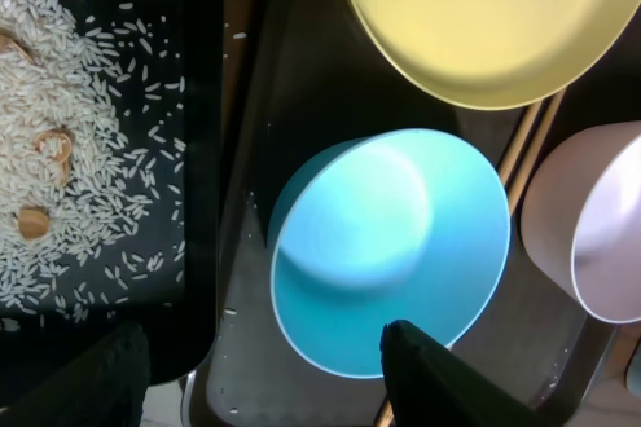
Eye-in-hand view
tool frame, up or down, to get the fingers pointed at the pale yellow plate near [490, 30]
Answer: Up.
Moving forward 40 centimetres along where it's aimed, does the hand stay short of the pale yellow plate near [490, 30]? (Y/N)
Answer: N
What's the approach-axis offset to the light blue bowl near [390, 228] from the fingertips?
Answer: 13.3 centimetres.
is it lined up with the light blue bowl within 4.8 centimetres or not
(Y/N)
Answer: N
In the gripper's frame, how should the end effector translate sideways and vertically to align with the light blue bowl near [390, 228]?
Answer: 7.2 centimetres right; 4.8 centimetres down.
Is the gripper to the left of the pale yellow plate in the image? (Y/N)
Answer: Y
